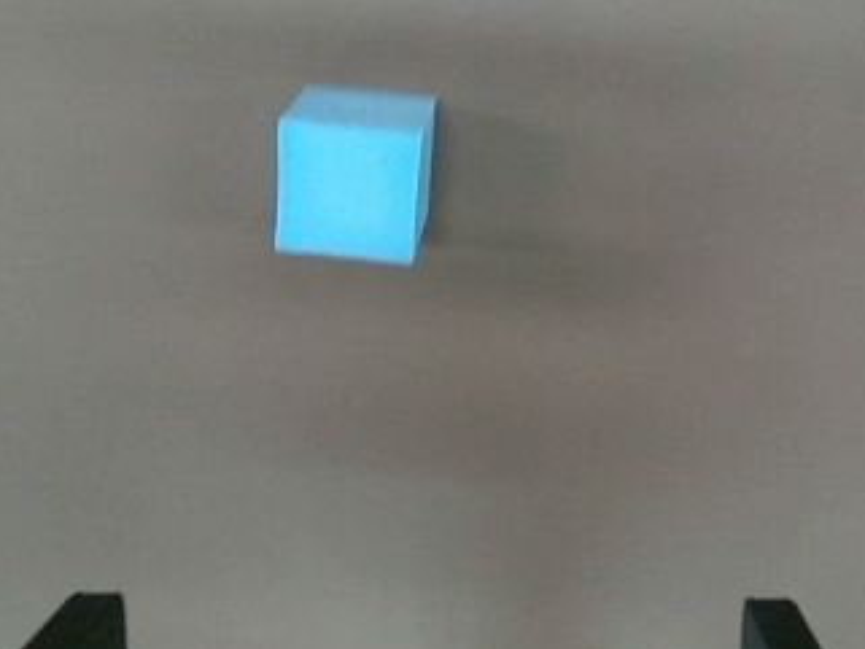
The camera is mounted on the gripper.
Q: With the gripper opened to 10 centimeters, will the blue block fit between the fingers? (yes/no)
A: yes
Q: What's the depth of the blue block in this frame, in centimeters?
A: 43.8 centimeters
